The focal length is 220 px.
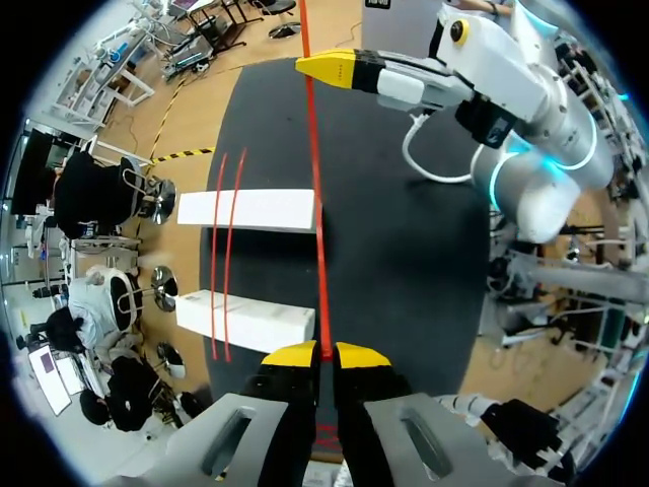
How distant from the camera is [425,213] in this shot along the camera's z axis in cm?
41.9

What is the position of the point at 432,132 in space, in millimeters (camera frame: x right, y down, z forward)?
(247, -282, 416)

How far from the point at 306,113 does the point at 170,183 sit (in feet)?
4.977

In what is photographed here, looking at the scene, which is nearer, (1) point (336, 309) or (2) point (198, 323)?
(2) point (198, 323)

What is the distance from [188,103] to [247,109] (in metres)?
1.738

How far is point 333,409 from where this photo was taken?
17.18 inches

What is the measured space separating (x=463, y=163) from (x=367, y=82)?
423 mm

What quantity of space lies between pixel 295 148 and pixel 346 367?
0.467 meters

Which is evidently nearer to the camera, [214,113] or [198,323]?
[198,323]

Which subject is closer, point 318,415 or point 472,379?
point 318,415

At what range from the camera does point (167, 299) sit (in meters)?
1.321

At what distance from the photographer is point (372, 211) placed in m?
0.429

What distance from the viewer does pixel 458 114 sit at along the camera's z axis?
0.491 feet

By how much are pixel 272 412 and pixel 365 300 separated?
397 mm

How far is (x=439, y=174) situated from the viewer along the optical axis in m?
0.416

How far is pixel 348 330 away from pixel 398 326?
107 millimetres

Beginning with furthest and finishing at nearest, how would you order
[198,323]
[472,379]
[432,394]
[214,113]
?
1. [214,113]
2. [472,379]
3. [432,394]
4. [198,323]

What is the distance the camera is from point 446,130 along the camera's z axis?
41.2cm

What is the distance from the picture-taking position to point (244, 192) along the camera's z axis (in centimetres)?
33.7

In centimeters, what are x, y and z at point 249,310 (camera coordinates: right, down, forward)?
(-14.7, 11.2, 36.9)

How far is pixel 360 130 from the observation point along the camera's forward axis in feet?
1.412

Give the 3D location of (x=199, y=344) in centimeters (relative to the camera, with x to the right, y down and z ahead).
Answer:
(-100.2, 72.5, 132.1)

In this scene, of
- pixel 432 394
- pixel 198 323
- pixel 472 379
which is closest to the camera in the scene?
pixel 198 323
